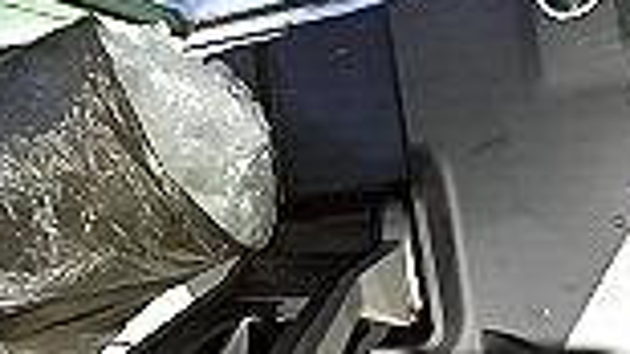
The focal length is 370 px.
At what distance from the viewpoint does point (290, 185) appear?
0.526 m

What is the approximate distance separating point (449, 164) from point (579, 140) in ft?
0.401

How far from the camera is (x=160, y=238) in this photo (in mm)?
268

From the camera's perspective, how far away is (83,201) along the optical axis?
24.2 cm

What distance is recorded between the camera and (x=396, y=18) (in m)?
0.408

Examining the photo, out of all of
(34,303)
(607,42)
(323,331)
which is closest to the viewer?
(323,331)

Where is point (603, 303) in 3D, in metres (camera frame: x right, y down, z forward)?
(0.284, 0.124, 0.364)

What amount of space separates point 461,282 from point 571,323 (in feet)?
0.358

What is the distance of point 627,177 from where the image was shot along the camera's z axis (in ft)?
1.141

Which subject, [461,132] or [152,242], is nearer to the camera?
[152,242]

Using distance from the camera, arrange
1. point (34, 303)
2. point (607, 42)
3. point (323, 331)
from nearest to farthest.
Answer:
point (323, 331) < point (34, 303) < point (607, 42)

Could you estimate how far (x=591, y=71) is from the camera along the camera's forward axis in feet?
1.152

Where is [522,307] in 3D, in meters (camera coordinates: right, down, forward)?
(0.216, 0.136, 0.386)

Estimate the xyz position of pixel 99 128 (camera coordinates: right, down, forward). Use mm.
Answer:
(-141, -32, 239)

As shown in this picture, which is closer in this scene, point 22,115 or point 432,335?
point 22,115

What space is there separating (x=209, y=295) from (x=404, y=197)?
0.694 feet

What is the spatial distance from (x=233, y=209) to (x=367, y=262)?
13.8 centimetres

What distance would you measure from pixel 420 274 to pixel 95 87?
332 mm

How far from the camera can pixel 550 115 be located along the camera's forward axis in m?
0.368

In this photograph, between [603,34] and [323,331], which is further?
[603,34]

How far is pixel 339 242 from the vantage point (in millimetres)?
356

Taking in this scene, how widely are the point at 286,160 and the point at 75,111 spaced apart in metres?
0.311

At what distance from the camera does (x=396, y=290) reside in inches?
12.78
